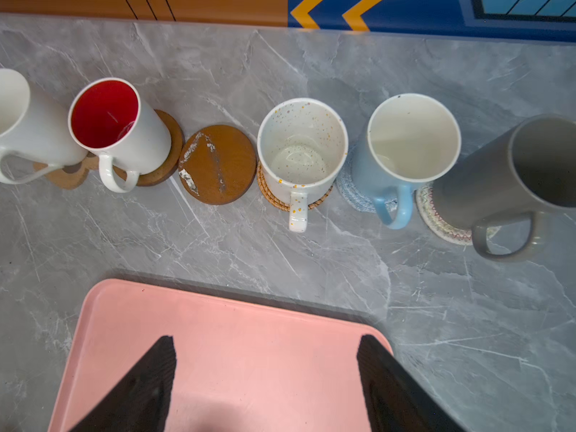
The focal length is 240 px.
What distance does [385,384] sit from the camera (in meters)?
0.079

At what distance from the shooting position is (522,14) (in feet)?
1.225

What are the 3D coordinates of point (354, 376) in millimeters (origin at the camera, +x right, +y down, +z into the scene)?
(75, 173, 291)

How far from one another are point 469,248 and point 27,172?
0.628m

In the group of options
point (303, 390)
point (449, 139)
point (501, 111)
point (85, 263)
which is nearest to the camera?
point (449, 139)

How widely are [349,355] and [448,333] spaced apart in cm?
11.9

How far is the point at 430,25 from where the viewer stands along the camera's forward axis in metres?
0.391

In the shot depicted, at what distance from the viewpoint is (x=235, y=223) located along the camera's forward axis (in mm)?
325

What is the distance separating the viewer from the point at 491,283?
0.316m

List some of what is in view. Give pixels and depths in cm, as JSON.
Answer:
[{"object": "tray", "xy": [232, 328], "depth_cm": 29.7}]

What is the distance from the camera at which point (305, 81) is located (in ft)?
1.203

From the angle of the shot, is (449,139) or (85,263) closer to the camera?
(449,139)

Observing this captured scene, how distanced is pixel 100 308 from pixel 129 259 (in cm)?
6.6

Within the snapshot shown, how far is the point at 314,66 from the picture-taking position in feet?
1.220

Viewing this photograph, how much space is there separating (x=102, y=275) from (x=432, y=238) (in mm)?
435

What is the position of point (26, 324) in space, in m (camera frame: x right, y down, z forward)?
(-0.345, 0.134, 0.297)

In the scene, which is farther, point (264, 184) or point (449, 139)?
point (264, 184)

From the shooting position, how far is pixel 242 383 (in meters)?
0.287
